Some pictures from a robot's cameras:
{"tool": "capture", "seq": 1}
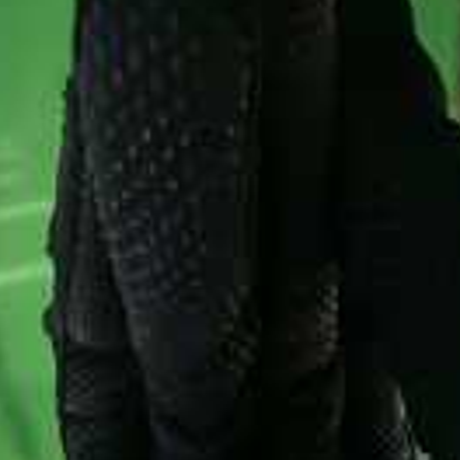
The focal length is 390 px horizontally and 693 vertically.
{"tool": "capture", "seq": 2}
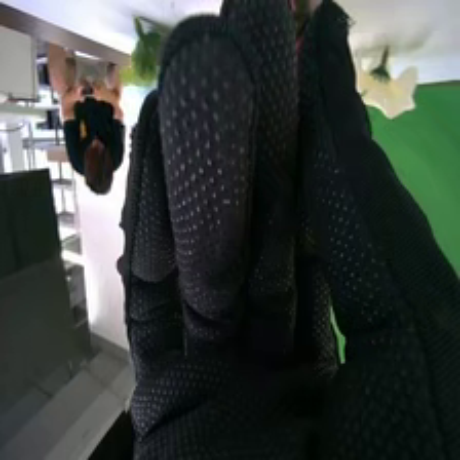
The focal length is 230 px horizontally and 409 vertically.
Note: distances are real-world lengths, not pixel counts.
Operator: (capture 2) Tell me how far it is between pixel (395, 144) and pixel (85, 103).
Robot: About 215.5cm
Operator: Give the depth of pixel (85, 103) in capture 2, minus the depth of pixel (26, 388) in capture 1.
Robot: 64.8cm
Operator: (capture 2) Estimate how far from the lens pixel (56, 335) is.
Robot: About 72.9cm
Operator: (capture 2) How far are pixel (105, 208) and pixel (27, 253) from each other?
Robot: About 293.2cm
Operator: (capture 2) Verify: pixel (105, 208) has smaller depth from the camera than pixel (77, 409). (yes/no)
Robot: No
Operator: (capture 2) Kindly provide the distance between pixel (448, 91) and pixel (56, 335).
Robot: About 152.8cm
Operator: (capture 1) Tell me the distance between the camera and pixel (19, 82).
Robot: About 111.7cm
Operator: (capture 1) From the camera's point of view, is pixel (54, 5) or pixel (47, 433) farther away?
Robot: Pixel (47, 433)
